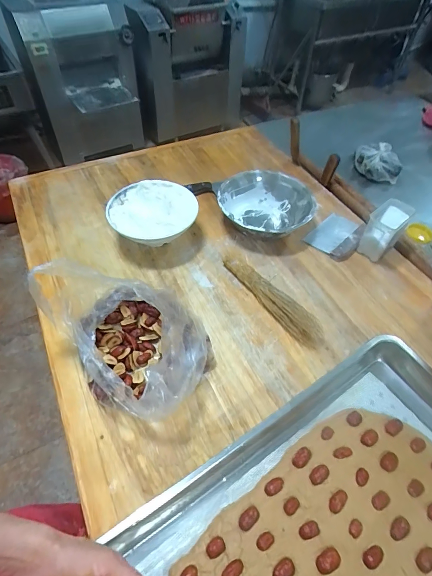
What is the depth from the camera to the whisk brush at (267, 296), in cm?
68.7
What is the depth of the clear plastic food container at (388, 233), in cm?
78.5
